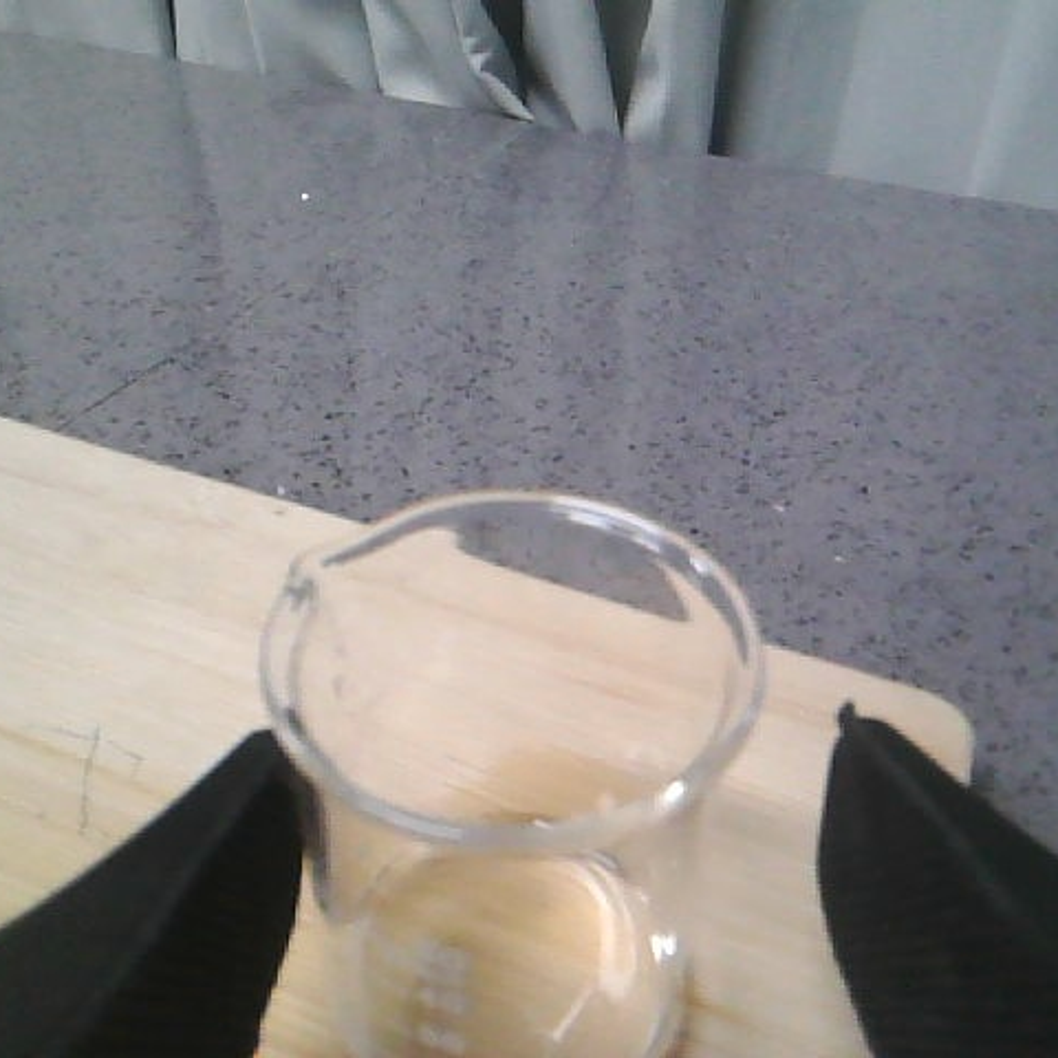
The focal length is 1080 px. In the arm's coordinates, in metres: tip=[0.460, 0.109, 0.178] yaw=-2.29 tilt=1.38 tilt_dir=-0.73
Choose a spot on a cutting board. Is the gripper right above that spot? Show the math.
Cutting board: pixel (69, 594)
Where the gripper would land: (577, 1012)
Gap right in the image ≈ -0.091 m
Gap up in the image ≈ 0.078 m
Image right, in the arm's axes = (cos(yaw), sin(yaw)) = (cos(-2.29), sin(-2.29)) = (-0.659, -0.752)
Image up, in the arm's axes = (-sin(yaw), cos(yaw)) = (0.752, -0.659)
Move = gap right × image right + gap up × image up = -0.091 × (-0.659, -0.752) + 0.078 × (0.752, -0.659) = (0.119, 0.017) m
Target = tip + move = (0.460, 0.109) + (0.119, 0.017) = (0.579, 0.126) m
Distance to move = √(0.119² + 0.017²) = 0.120 m
Lined up (within 0.02 m)? 0.120 ≥ 0.02, so no
